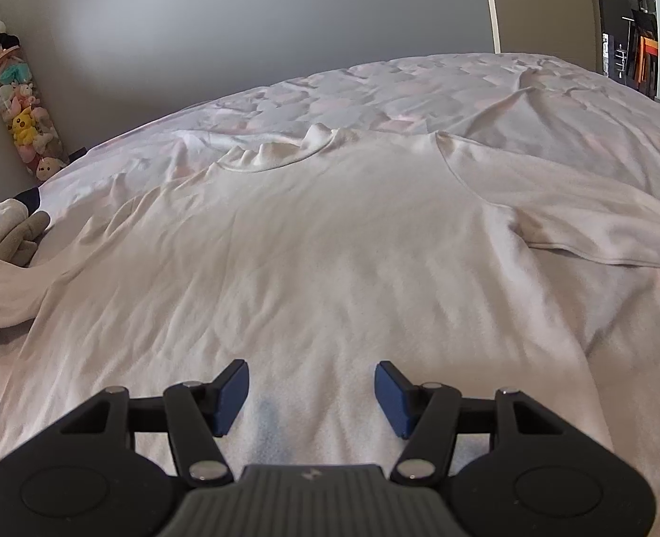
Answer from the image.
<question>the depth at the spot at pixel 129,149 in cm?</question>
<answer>68.8</answer>
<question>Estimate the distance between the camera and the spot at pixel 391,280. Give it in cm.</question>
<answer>22.5</answer>
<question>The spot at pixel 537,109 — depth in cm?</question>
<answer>39.6</answer>
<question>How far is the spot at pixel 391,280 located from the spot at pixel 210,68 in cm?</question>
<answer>171.0</answer>
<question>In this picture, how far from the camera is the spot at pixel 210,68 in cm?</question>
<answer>147.5</answer>
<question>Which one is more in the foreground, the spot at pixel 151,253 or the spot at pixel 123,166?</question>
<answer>spot at pixel 151,253</answer>
